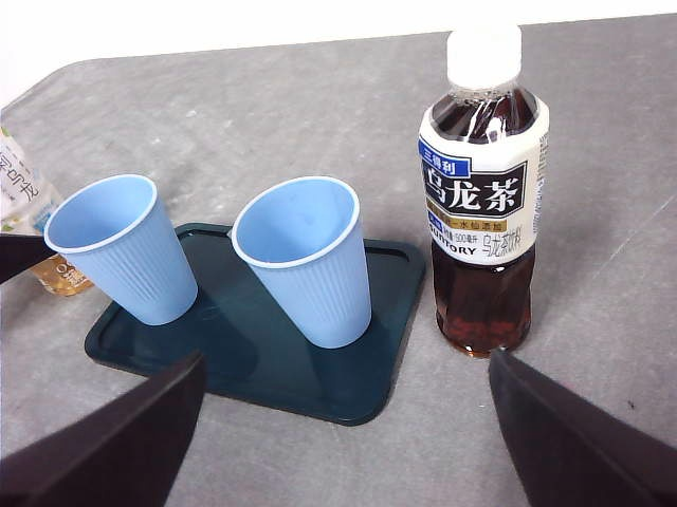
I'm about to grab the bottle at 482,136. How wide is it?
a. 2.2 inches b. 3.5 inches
a
